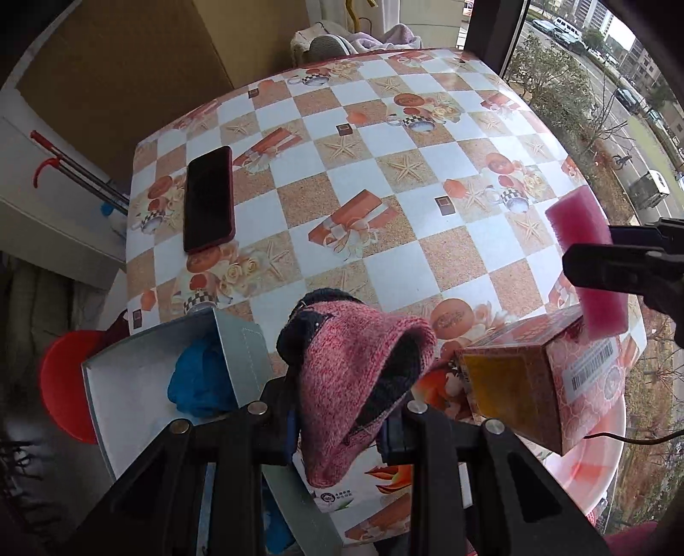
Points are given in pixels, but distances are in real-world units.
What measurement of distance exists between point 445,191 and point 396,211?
0.073 metres

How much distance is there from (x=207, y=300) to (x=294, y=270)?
111mm

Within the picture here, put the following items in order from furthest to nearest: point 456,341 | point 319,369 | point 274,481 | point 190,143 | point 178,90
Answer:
point 178,90 → point 190,143 → point 456,341 → point 274,481 → point 319,369

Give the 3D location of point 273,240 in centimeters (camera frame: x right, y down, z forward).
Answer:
(-7.1, -5.8, 29.1)

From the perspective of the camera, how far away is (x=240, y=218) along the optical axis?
0.302 m

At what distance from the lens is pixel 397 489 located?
0.167 m

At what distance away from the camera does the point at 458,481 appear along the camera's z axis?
0.153 feet

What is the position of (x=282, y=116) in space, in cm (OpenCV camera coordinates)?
(-8.2, -27.4, 33.9)

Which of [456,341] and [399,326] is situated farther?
[456,341]

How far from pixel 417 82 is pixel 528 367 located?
0.471m

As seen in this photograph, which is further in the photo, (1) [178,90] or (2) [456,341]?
(1) [178,90]

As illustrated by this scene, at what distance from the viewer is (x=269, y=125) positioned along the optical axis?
336 millimetres

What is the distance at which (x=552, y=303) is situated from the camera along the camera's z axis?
0.805 ft

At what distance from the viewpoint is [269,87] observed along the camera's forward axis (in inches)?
13.92

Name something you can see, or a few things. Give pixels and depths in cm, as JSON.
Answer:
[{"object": "pink knitted hat", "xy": [355, 381], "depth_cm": 7.3}, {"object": "table", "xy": [385, 180], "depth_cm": 29.7}, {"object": "dark phone", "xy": [210, 199], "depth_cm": 30.3}, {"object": "grey box", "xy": [141, 377], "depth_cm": 26.4}, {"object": "blue cloth", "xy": [199, 381], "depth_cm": 20.0}, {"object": "patterned carton", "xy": [552, 381], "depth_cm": 9.9}]

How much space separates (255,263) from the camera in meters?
0.287

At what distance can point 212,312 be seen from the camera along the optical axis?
18.1 centimetres

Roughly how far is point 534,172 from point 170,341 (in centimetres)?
52.5
